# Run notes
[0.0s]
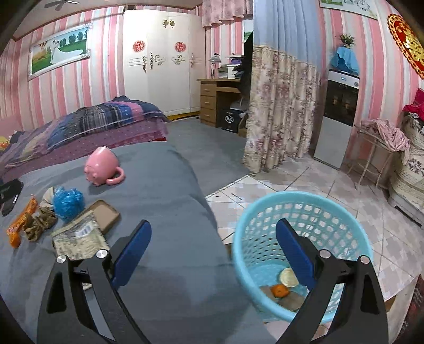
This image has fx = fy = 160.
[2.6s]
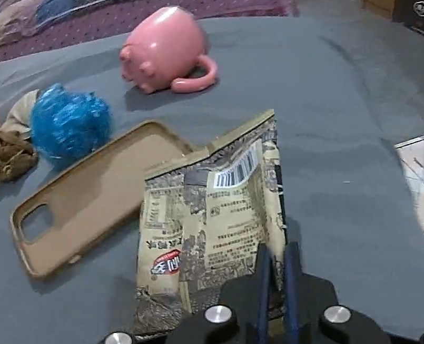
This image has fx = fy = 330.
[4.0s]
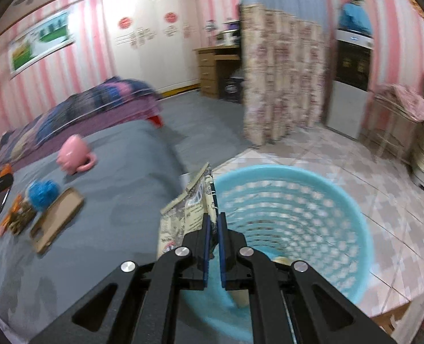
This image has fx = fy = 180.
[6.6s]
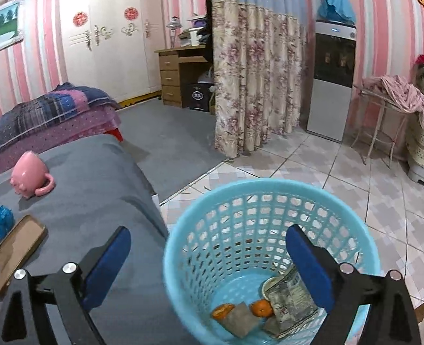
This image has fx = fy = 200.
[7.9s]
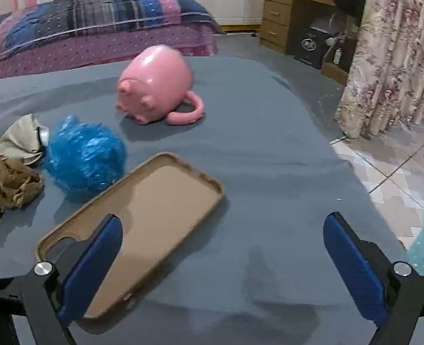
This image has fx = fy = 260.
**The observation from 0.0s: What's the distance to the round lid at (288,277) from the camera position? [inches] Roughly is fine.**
Its depth is about 13 in.

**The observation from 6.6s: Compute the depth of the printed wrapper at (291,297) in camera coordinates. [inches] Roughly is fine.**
That's 11 in.

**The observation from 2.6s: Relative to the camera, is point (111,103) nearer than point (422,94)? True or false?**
True

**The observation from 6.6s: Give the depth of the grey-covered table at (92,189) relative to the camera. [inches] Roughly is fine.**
Close to 11 in.

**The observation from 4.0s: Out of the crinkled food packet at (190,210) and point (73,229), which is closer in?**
The crinkled food packet at (190,210) is in front.

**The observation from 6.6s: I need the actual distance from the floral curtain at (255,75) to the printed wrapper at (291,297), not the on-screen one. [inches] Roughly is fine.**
Straight line: 43 in.

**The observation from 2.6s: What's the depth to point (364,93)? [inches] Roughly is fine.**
Roughly 11 in from the viewpoint.

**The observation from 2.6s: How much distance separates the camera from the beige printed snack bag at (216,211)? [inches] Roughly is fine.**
Estimated at 5 in.

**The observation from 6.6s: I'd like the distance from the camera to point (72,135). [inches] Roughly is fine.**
The camera is 41 in from point (72,135).

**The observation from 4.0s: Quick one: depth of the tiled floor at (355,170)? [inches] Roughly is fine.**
Looks like 37 in.

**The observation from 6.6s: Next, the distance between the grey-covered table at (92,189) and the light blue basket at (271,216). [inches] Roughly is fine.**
12 in or so.

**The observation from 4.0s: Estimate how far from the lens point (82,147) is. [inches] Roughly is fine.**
13 in or so.

